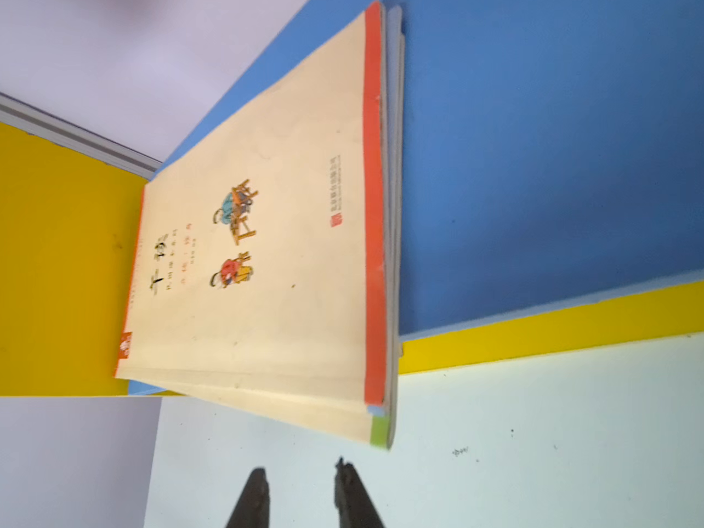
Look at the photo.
**How far is the cream paperbacks at column 267, row 277 to the spot at pixel column 611, row 341, in cm? Format: JSON**
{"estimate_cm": 18.6}

**Which would the camera see as farther away: the spot at pixel column 21, row 282 or the cream paperbacks at column 267, row 277? Format: JSON**
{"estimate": "spot at pixel column 21, row 282"}

**What's the camera depth reading for the spot at pixel column 429, row 45, in cm? Format: JSON**
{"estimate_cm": 14.4}

